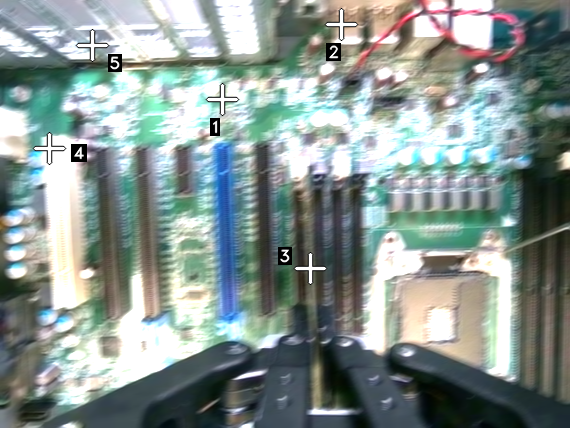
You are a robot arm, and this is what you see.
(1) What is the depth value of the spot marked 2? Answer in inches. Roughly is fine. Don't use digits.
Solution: seven inches
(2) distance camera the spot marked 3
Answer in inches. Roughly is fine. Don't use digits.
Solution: seven inches
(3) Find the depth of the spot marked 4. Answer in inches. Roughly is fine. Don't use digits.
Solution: seven inches
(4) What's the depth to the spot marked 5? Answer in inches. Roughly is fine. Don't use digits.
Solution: six inches
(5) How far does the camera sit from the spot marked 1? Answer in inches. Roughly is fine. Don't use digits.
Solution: seven inches
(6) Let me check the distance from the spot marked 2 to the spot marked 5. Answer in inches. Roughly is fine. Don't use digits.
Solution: five inches
